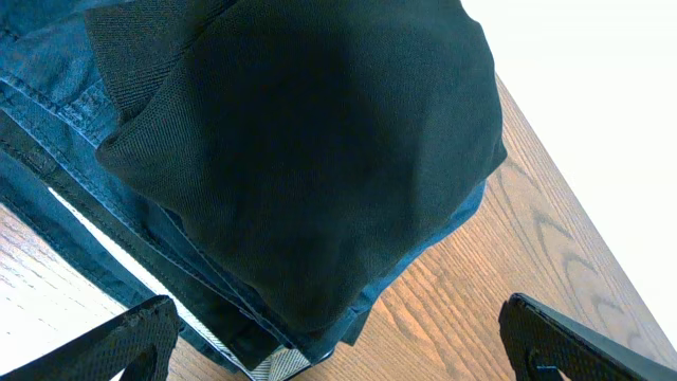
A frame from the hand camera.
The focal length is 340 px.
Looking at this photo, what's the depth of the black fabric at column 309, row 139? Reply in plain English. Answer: The black fabric at column 309, row 139 sits about 16.5 centimeters away.
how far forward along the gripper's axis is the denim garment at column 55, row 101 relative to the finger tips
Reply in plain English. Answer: 6.4 centimeters more.
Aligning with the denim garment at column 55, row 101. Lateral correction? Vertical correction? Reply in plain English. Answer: I'd say 11.1 centimeters to the left and 4.5 centimeters up.
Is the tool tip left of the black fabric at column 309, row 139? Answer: No.
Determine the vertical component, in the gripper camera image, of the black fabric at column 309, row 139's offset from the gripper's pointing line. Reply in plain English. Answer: Moving 2.2 centimeters up aligns it.
